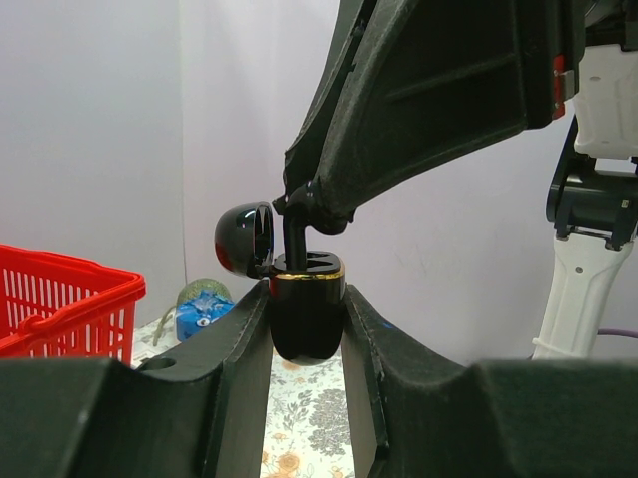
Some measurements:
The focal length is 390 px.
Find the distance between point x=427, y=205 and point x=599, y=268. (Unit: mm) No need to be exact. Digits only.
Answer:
371
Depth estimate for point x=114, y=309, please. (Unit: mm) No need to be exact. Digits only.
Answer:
444
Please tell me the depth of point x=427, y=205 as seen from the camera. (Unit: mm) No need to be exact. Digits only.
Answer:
752
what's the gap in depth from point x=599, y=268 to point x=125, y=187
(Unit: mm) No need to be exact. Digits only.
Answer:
415
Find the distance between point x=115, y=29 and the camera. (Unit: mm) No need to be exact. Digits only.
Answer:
740
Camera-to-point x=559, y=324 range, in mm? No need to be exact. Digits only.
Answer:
428
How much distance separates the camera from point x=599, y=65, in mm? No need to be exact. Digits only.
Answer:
281
